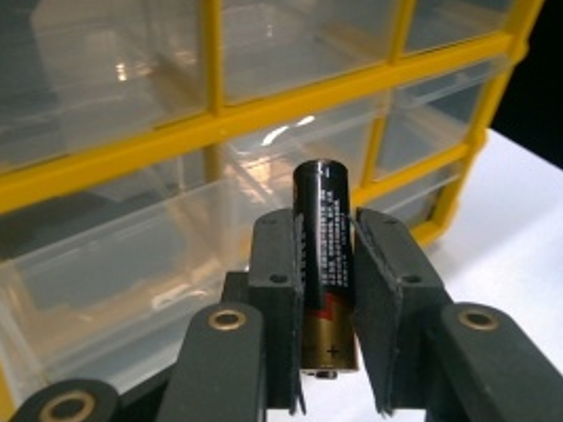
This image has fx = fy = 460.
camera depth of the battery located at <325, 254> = 0.099 m.
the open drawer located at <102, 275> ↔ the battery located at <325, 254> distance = 0.148 m.
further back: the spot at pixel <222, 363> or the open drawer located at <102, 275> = The open drawer located at <102, 275>.
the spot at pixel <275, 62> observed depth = 0.227 m.
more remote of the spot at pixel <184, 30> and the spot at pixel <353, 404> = The spot at pixel <353, 404>.
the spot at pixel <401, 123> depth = 0.320 m.
